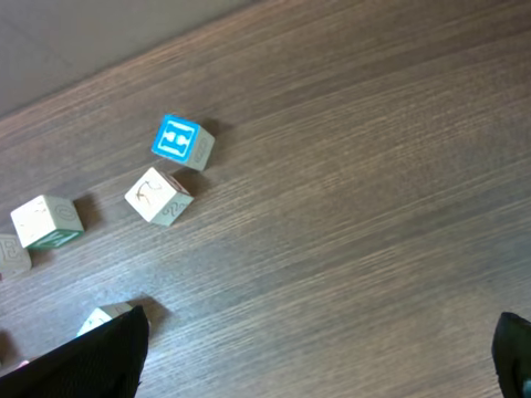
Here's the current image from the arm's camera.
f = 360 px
Input: check: width of the white cube at (158,197) < 2 cm? Return a boolean.
Output: False
Input: Depth estimate for the white cube at (158,197), please. In cm, please. No need to be exact.
Output: 26 cm
